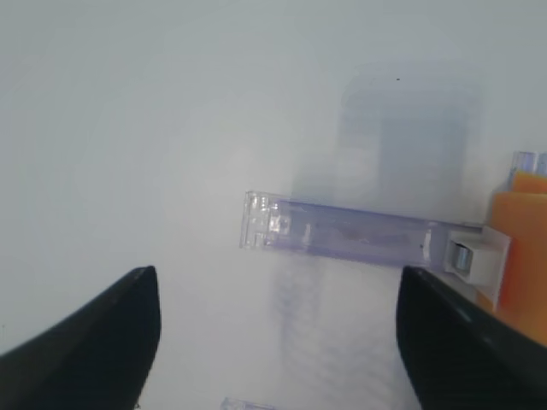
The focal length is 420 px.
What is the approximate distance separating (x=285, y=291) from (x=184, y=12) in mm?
199

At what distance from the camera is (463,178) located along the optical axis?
0.874 feet

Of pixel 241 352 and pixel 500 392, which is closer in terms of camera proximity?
pixel 500 392

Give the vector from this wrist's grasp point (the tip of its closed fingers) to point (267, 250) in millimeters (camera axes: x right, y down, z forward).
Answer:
(-6, 16, 164)

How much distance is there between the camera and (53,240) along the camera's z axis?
0.30m

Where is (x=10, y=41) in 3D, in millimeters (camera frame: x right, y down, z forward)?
(-183, -101, 293)

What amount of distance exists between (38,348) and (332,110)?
0.23 m

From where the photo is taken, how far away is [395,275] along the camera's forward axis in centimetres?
27.7

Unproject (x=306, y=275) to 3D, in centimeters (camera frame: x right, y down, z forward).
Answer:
(2.1, 6.0, 28.4)

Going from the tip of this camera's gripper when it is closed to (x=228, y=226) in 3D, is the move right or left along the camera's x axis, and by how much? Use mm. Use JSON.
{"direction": "left", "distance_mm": 33}

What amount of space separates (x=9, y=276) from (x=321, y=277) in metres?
0.22

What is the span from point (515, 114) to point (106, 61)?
0.27 metres

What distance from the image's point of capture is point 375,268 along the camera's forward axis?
278 millimetres

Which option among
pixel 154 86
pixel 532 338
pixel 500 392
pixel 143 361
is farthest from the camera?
pixel 154 86

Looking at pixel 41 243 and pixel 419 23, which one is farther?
pixel 41 243

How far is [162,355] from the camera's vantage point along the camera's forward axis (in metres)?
0.30

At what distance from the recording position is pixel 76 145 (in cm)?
29.3

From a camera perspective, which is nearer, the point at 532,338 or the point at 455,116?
the point at 532,338

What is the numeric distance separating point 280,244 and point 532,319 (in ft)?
0.48

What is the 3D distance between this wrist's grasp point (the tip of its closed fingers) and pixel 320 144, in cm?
16.6

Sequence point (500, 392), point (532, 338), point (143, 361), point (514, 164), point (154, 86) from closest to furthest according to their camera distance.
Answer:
point (500, 392), point (143, 361), point (532, 338), point (514, 164), point (154, 86)

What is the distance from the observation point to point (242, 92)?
10.95 inches

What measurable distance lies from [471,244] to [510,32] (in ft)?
0.43

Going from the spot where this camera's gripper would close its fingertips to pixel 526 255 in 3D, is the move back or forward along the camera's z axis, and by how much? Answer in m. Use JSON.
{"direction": "forward", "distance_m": 0.087}

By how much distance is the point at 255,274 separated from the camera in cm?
28.7

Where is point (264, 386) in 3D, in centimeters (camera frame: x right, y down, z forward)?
(-0.7, 13.9, 29.3)

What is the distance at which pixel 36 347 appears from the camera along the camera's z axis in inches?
3.03
